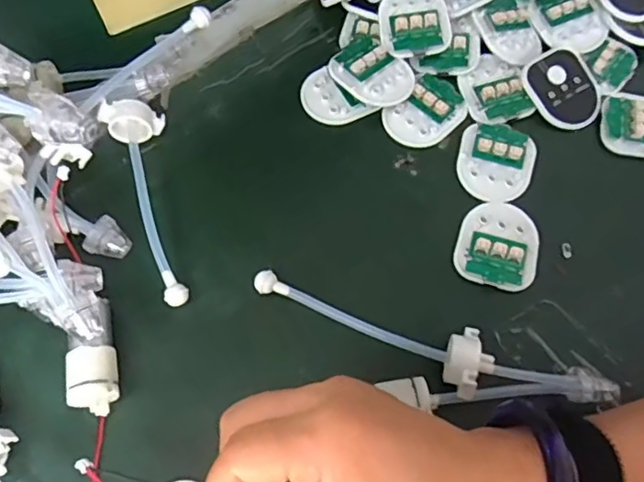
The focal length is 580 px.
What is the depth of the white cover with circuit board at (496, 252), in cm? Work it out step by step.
Opposite edges: (497, 202), (497, 289)
True size ≈ 5.5 cm
Apparent size = 289 − 202 = 87 px
Depth = focal length × true size ÷ apparent size = 580 × 5.5 ÷ 87 = 36.7 cm
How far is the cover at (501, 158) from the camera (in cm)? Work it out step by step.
Opposite edges: (456, 161), (535, 161)
True size ≈ 5.4 cm
Apparent size = 535 − 456 = 79 px
Depth = focal length × true size ÷ apparent size = 580 × 5.4 ÷ 79 = 39.6 cm
